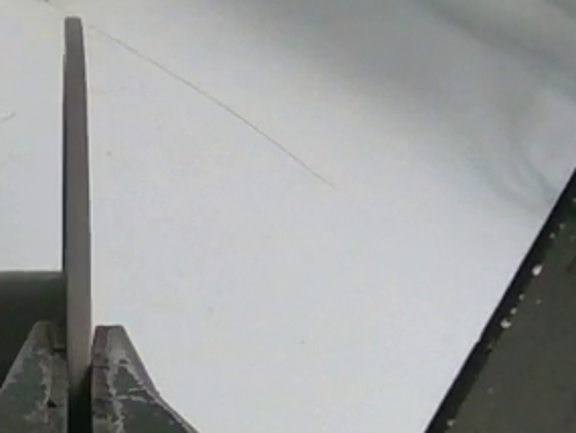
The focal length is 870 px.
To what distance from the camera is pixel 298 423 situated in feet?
1.31

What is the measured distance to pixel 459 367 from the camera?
0.43 metres

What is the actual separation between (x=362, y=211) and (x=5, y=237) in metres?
0.17

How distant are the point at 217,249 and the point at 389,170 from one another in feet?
0.32

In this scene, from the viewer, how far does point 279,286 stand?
41.6cm

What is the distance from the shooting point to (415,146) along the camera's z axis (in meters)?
0.46

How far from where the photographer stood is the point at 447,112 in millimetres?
468

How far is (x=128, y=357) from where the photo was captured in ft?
0.40

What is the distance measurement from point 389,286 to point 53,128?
17.6cm

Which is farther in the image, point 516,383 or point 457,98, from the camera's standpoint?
point 457,98

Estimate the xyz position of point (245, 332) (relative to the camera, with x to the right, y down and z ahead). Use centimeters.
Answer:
(-2.1, 5.4, 40.5)

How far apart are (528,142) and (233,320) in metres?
0.18

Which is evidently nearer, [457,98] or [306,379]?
[306,379]

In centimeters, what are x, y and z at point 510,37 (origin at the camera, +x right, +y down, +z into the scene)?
(11.1, -9.3, 49.2)

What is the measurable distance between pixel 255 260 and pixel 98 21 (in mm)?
144

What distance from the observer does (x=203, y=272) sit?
40.7 cm

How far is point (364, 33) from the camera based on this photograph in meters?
0.47

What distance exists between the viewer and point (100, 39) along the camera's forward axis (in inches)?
16.89

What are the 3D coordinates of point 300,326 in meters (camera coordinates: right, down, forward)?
(0.003, 0.051, 0.413)

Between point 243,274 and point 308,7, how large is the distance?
148mm
